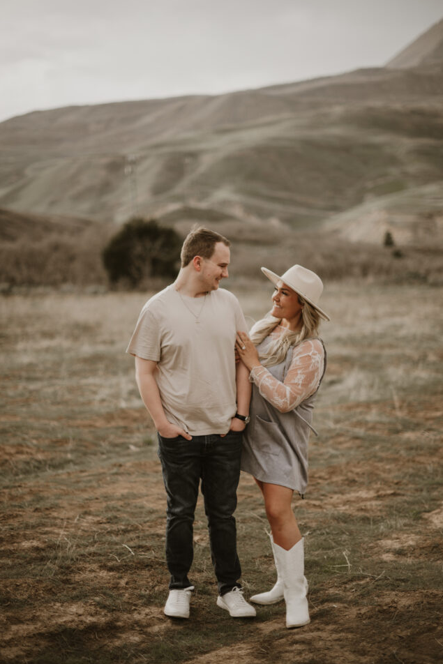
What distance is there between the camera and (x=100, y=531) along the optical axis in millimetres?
5027

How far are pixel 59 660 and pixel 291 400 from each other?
1735mm

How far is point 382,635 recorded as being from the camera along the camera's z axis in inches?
128

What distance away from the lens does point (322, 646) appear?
318 centimetres

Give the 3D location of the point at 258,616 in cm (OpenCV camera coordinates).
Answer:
(21, 165, 367)

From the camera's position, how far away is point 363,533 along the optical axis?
4.99 meters

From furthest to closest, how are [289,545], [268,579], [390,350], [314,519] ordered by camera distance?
1. [390,350]
2. [314,519]
3. [268,579]
4. [289,545]

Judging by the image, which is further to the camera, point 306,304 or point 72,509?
point 72,509

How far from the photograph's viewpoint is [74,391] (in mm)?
10384

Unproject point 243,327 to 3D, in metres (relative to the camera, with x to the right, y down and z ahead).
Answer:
(0.13, -0.03, 3.60)

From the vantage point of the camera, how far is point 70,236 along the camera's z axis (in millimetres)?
44162

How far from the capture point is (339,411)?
922cm

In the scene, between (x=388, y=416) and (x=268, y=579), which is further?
(x=388, y=416)

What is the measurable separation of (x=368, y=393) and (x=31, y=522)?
630 centimetres

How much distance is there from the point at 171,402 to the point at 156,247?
2708 cm

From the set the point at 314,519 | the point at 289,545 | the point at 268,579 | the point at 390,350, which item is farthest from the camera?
the point at 390,350

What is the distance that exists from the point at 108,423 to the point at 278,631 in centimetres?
560

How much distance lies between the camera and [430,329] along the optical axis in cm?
1630

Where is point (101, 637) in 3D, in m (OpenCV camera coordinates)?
(-0.64, 1.64, 3.40)

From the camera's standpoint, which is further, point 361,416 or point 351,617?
point 361,416

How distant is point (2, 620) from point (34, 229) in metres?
55.5

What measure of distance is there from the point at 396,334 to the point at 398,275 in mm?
20772

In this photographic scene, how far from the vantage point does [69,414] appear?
352 inches
